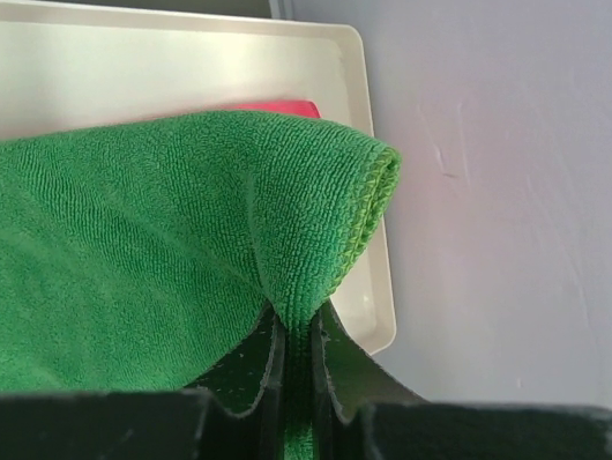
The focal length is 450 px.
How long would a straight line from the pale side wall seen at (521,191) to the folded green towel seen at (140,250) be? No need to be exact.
27 cm.
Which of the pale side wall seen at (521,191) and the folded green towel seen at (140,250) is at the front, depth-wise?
The folded green towel.
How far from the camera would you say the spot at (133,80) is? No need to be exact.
31 cm.
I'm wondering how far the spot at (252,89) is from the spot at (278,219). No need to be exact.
26 cm.
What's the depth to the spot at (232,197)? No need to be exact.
15 cm.
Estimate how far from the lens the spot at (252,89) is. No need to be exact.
36 cm.
